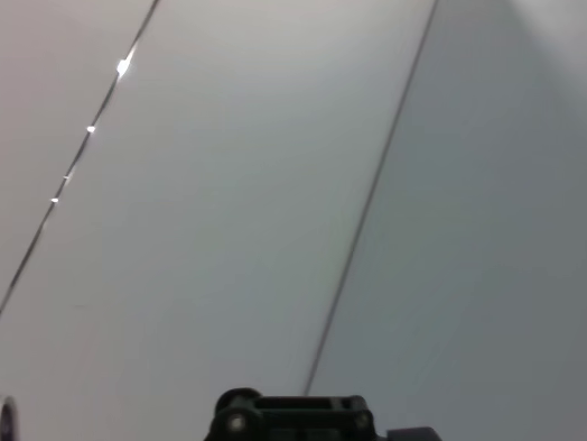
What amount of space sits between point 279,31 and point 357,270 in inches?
12.58

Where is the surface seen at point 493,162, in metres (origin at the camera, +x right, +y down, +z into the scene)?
(0.226, -0.066, 0.760)

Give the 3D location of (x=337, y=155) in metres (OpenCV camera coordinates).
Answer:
(0.058, -0.086, 0.895)

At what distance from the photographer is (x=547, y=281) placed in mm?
627

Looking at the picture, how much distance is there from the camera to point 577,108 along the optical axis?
70.6cm

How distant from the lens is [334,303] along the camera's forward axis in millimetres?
859

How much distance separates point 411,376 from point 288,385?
0.184 m

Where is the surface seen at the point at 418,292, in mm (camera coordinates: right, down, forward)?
(139, 80, 750)

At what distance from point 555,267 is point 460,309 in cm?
10.6

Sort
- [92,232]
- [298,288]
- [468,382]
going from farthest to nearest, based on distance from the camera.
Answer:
[298,288] → [92,232] → [468,382]

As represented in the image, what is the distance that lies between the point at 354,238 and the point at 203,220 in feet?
0.685

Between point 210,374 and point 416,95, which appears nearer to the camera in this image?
point 210,374

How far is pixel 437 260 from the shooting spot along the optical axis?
75.1 cm

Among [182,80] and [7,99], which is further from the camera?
[182,80]

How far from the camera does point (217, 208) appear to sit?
0.801 meters

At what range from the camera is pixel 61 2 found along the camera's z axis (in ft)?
2.424

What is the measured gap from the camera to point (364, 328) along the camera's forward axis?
792 millimetres

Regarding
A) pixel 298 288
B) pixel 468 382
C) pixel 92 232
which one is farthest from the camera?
pixel 298 288

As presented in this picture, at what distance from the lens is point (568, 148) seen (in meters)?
0.688

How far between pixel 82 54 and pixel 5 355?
0.319 meters

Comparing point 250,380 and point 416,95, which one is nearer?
point 250,380

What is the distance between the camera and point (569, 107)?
28.16 inches

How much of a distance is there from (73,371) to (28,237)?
14.3cm
